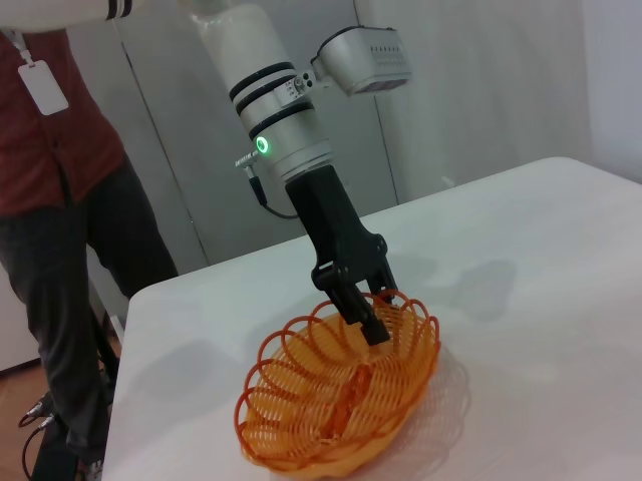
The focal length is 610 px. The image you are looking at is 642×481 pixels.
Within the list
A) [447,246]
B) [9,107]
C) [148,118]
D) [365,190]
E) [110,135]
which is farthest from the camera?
[365,190]

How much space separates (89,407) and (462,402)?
1.21m

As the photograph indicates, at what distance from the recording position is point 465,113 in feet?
4.21

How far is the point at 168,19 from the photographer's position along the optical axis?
181.1cm

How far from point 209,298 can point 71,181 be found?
0.66 meters

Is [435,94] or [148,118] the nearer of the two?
[435,94]

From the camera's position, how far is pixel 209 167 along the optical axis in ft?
6.73

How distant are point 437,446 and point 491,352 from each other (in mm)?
110

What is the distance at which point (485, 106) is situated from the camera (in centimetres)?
116.4

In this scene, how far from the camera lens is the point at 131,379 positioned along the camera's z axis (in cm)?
57.8

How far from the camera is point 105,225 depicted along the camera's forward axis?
52.67 inches

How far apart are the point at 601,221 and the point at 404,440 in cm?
36.4

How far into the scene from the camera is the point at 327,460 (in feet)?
1.29

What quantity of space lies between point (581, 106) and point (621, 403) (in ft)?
1.71

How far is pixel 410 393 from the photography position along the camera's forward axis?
431 mm

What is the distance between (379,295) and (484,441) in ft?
0.47

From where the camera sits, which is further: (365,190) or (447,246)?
(365,190)

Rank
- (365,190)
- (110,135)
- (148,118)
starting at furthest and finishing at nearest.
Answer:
(365,190)
(148,118)
(110,135)

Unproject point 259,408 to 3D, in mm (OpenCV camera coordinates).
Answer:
(-53, 128, 469)

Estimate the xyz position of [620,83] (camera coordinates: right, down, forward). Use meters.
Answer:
(0.345, -0.187, 0.723)

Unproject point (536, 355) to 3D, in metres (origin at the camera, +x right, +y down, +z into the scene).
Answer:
(0.164, 0.089, 0.481)

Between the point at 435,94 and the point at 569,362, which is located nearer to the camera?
the point at 569,362

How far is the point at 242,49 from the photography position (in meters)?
0.44
